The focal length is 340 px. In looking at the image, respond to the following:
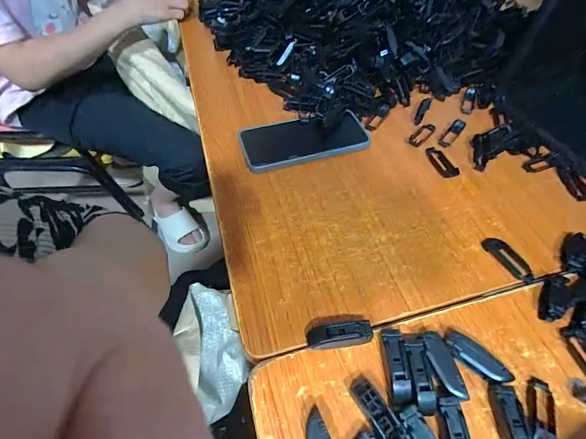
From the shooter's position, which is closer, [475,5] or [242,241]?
[242,241]

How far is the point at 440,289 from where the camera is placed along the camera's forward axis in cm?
33.3

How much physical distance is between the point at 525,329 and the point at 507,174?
20.6 cm

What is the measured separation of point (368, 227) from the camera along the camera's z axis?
0.376 m

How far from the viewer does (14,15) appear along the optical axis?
55.0 centimetres

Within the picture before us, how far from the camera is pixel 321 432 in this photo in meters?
0.244

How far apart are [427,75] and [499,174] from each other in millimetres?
206

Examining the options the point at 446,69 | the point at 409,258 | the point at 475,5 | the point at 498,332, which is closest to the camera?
the point at 498,332

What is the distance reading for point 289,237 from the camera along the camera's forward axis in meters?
0.367

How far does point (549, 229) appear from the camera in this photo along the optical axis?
1.243ft

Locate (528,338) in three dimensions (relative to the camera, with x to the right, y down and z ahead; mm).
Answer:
(212, 107, 306)

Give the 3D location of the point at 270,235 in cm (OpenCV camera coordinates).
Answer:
(-2.5, 1.8, 36.7)

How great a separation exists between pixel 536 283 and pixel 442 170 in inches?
6.42

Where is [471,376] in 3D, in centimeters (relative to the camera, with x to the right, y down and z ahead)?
(15.0, 13.2, 28.6)

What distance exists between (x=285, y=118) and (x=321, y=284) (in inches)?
10.11

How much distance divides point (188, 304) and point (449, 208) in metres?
0.325

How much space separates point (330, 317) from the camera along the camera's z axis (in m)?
0.313

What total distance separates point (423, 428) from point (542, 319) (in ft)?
0.535

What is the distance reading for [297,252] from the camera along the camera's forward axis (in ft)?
1.165

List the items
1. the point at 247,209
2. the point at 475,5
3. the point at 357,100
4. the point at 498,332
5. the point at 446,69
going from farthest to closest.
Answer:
the point at 475,5
the point at 446,69
the point at 357,100
the point at 247,209
the point at 498,332

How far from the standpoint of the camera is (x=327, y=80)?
1.619 ft

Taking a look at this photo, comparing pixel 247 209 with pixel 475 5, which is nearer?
pixel 247 209

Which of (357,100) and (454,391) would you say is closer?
(454,391)
